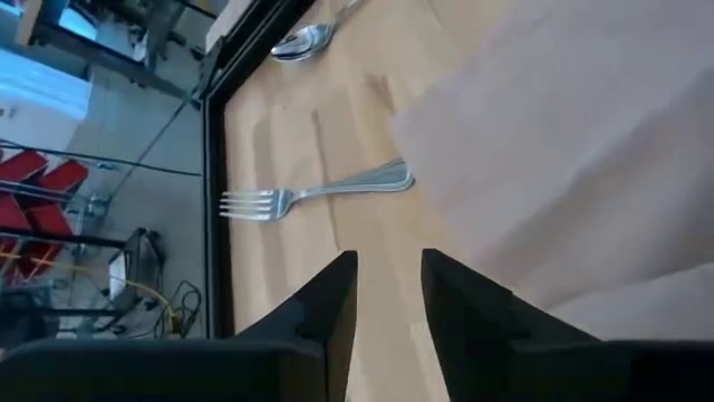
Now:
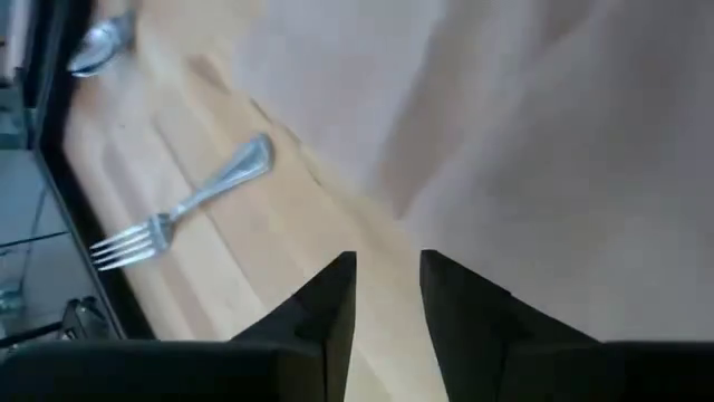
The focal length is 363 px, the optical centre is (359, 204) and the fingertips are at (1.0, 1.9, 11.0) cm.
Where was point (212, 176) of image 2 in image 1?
[348, 177]
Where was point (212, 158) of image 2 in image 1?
[355, 161]
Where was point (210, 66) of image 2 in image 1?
[385, 87]
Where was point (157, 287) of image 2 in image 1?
[254, 247]
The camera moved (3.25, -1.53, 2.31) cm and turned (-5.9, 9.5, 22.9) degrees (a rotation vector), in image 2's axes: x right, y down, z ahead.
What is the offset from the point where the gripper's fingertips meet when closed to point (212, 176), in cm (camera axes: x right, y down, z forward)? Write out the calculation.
Same point in image 1: (348, 177)
Lens distortion: small
With the camera's turn undone = (348, 177) rotated by (5.9, -9.5, -22.9) degrees = (270, 158)
Parallax in x = 270 - 212 = 58 px
Pixels from centre = 270 - 359 = -89 px
Depth = (focal length * move right - pixels from centre * move ahead) / parallax = (363 * 3.25 - (-89) * 2.31) / 58 = (1179.75 - (-205.59)) / 58 = 1385.34 / 58 = 23.9 cm
Right of the camera = (x - centre x) * depth / focal length = (212 - 359) * 23.9 / 363 = -9.7 cm
Down from the camera = (y - centre y) * depth / focal length = (176 - 204) * 23.9 / 363 = -1.8 cm
Offset = (right, down, depth) - fingertips = (-9.7, -1.8, 23.9) - (1.0, 1.9, 11.0) = (-10.7, -3.7, 12.9) cm
Between the fingers? no
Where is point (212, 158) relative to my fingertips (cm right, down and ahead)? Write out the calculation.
Same point in image 1: (355, 161)
Lens distortion: small
With the camera's turn undone = (355, 161) rotated by (5.9, -9.5, -22.9) degrees = (270, 140)
Parallax in x = 270 - 212 = 58 px
Pixels from centre = 270 - 359 = -89 px
Depth = (focal length * move right - pixels from centre * move ahead) / parallax = (363 * 3.25 - (-89) * 2.31) / 58 = (1179.75 - (-205.59)) / 58 = 1385.34 / 58 = 23.9 cm
Right of the camera = (x - centre x) * depth / focal length = (212 - 359) * 23.9 / 363 = -9.7 cm
Down from the camera = (y - centre y) * depth / focal length = (158 - 204) * 23.9 / 363 = -3.0 cm
Offset = (right, down, depth) - fingertips = (-9.7, -3.0, 23.9) - (1.0, 1.9, 11.0) = (-10.7, -4.9, 12.9) cm
Between the fingers? no
